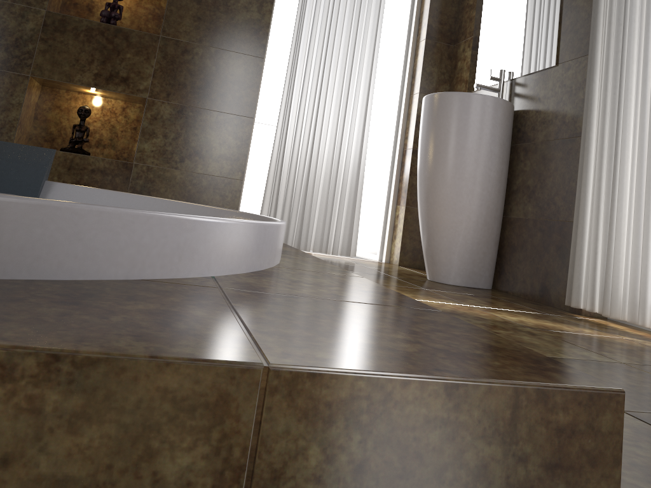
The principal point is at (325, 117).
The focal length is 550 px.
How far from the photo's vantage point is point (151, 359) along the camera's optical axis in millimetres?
388

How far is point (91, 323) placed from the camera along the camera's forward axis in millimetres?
453

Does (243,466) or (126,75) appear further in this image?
(126,75)

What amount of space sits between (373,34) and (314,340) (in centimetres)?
296

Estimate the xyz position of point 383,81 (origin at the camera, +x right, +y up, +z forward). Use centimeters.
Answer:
(41, 26, 389)

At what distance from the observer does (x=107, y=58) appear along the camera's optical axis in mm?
2949

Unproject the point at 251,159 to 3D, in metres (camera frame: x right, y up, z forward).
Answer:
(-0.75, -0.43, 5.58)

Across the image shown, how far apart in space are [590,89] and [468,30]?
1.27 meters

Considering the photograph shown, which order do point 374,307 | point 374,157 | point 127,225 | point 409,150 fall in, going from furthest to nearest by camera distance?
point 374,157 → point 409,150 → point 374,307 → point 127,225

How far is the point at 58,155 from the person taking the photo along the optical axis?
282cm

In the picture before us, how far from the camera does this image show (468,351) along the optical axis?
1.85ft

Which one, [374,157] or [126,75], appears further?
[374,157]

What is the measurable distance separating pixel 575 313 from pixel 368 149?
6.34ft

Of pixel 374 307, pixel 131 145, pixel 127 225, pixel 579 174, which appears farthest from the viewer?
pixel 131 145

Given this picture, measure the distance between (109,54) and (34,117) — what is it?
1.92 ft

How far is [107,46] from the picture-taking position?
9.69ft

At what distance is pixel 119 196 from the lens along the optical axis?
2004mm

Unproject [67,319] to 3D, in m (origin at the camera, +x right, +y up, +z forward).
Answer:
(-0.21, -0.17, 0.45)

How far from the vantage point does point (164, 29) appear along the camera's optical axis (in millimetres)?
3054

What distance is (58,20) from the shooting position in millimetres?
2902

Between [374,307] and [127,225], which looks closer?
[127,225]

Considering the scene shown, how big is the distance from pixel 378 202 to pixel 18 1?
7.85 ft

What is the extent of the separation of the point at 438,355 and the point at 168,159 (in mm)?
2630
